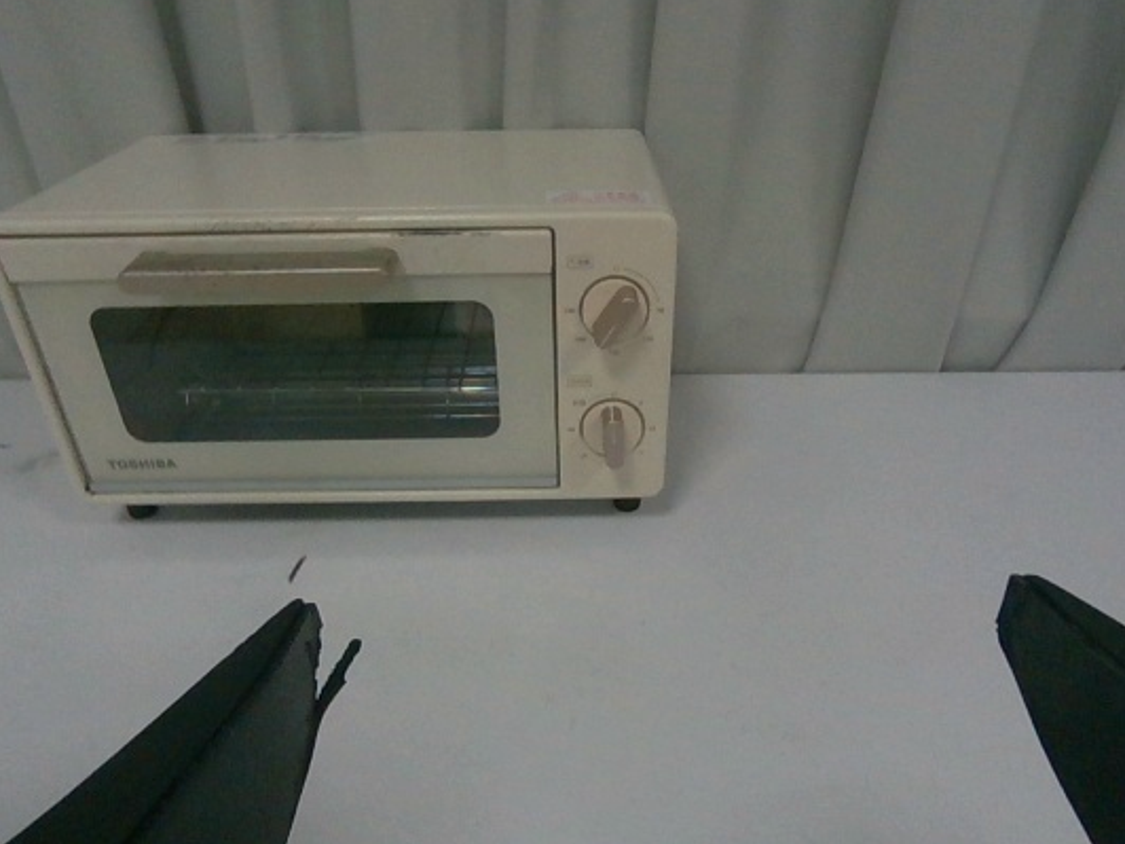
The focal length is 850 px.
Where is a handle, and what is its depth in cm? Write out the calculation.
Position in the image: (157, 269)
Opposite edges: (119, 273), (394, 268)
Apparent size = √((394 − 119)² + (273 − 268)²) = 275 px
Real size ≈ 13.2 cm
Distance from the camera = focal length × real size ÷ apparent size = 850 × 13.2 ÷ 275 = 40.8 cm
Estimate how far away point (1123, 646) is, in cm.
8.3
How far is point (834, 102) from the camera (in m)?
0.55
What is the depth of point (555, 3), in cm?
50.4
